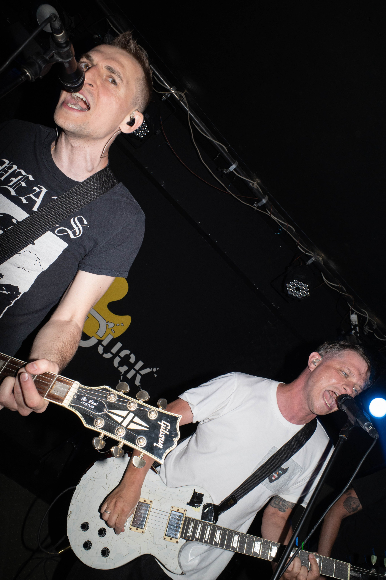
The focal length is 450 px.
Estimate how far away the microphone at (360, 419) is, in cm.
118.2
